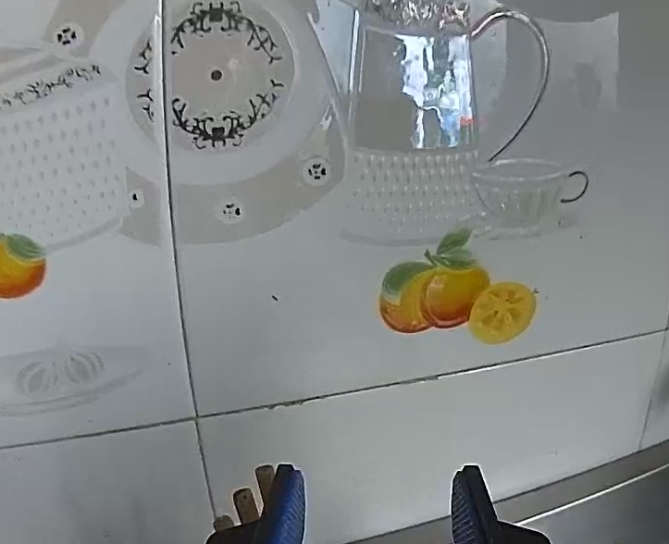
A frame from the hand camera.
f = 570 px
- Does the camera see the surface at (479, 181) at a greater distance than the surface at (637, 310)? True or false?
- false
- Which of these is closer to the viewer: the surface at (647, 144) or the surface at (248, 302)?
- the surface at (248, 302)
- How much distance separates the camera from the surface at (391, 362)? Give it in cm.
- 30 centimetres
- I want to know how far the surface at (606, 197) is from the camera. Give it in cm.
- 32 centimetres
- What distance separates the surface at (530, 182) from the camera? Give it in cm.
- 30 centimetres
- Based on this photo, what's the distance between the surface at (647, 144) and the surface at (606, 197)? Give it in cm.
- 5 centimetres
